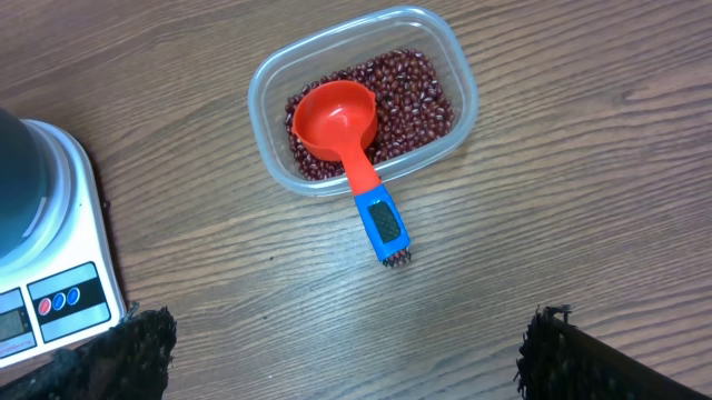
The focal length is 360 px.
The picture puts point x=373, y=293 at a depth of 306 millimetres.
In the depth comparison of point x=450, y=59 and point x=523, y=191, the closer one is point x=450, y=59.
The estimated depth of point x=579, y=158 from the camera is 303 millimetres.
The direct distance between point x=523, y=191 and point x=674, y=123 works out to 137 millimetres.
